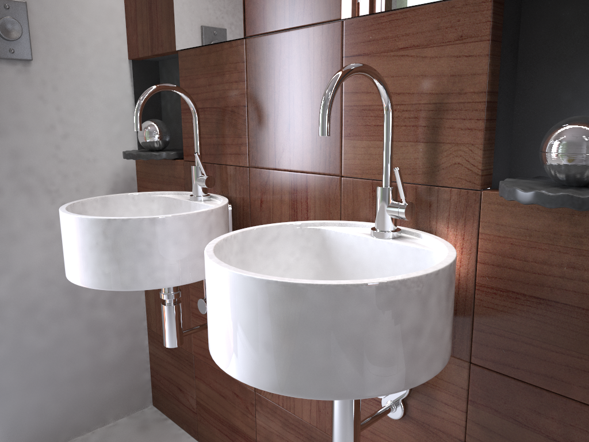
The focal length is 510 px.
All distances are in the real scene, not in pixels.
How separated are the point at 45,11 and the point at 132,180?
574mm

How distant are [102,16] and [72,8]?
93mm

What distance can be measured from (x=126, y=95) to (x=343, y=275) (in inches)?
43.2

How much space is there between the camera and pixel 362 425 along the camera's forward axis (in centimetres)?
100

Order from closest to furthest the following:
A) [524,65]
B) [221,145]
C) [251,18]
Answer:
[524,65], [251,18], [221,145]

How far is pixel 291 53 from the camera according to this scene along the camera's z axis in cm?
115

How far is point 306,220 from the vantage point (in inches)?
47.0

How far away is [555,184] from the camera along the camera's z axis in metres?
0.76

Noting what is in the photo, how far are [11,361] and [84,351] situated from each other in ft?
0.75

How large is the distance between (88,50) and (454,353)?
1.40 meters

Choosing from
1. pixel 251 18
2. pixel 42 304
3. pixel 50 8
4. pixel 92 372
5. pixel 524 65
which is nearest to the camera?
pixel 524 65

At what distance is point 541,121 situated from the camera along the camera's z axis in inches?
35.2

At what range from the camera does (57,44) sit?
1.55m

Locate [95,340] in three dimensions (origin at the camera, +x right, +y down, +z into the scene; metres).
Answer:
(-0.69, 0.41, 1.76)

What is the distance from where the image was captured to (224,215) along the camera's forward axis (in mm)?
1273

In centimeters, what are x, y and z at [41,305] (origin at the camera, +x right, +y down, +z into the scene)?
(-80, 27, 162)

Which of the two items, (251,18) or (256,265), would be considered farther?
(251,18)

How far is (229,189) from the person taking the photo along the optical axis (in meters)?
1.40

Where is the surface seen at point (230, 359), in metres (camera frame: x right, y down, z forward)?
(-0.09, 0.21, 0.75)

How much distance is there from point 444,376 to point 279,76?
742mm

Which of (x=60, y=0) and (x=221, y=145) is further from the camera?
(x=60, y=0)

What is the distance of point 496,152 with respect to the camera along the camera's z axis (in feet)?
2.95
